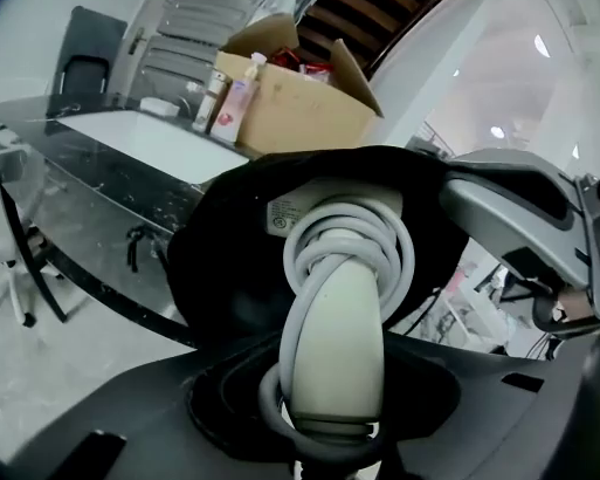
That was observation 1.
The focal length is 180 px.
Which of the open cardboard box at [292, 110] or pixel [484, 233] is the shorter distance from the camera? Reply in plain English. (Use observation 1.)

That would be pixel [484, 233].

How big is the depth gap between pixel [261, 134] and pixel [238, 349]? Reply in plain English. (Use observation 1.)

My estimate is 44.3 cm.

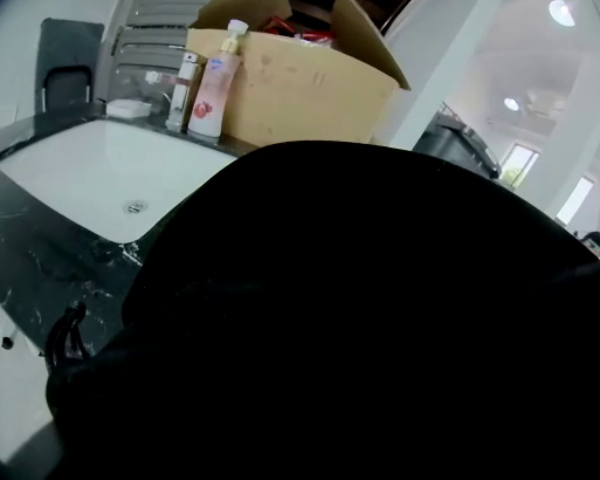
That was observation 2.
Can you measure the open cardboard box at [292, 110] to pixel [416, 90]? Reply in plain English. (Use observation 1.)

About 62.0 cm.

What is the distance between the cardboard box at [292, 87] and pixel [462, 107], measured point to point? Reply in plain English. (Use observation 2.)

Roughly 512.2 cm.

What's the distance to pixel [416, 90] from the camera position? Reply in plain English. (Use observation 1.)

That's 55.3 cm.

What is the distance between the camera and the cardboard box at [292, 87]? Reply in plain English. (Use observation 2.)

Maybe 32.1 cm.

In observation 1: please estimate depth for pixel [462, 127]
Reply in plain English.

286.8 cm, roughly.

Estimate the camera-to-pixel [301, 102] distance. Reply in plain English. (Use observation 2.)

I'd say 34.2 cm.

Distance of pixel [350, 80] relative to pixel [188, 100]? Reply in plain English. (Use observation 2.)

That's roughly 36.1 cm.

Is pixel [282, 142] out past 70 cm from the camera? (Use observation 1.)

nope

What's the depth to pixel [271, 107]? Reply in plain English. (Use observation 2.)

Around 35.9 cm.

